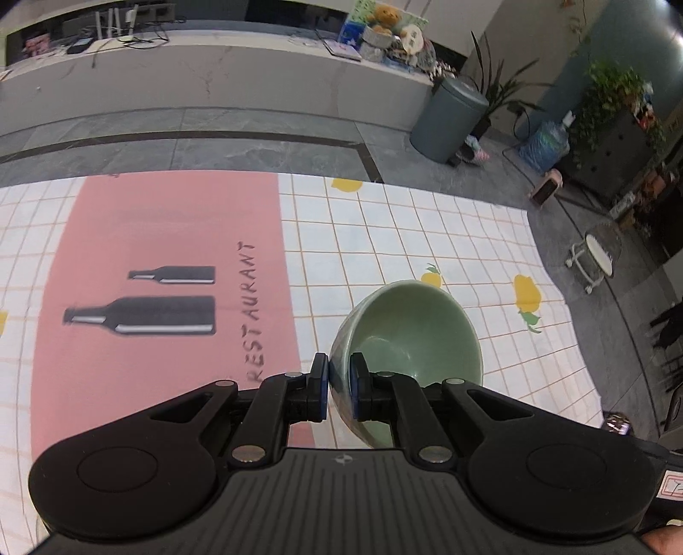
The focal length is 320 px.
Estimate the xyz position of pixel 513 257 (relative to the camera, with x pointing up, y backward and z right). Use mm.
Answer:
(48, -503, 303)

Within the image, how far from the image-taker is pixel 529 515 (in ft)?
0.118

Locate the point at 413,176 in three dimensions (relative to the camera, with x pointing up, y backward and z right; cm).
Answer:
(44.6, -123.8, 29.5)

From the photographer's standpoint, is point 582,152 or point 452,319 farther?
point 582,152

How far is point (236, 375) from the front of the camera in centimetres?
26.5

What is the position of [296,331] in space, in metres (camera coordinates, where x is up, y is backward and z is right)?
(-0.046, -0.308, -0.044)

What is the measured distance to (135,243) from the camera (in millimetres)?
293

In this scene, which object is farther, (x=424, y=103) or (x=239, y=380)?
(x=424, y=103)

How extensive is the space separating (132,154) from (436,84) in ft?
4.183

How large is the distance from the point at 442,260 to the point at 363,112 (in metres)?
1.145

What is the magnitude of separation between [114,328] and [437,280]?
381 millimetres

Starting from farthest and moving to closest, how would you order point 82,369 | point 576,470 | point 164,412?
point 82,369 > point 164,412 > point 576,470

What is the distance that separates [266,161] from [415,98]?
786 mm

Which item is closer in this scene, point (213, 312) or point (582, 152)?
point (213, 312)

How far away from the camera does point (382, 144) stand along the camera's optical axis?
1.306 metres

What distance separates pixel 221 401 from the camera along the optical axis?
0.080 meters

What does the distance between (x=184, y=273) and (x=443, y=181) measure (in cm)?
126.0

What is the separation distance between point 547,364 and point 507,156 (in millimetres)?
1893

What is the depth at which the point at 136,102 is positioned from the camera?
916 mm

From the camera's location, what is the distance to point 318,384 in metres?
0.105

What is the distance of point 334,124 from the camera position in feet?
4.183

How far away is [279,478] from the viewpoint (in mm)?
52

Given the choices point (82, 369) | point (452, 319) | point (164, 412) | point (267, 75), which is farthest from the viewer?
point (267, 75)
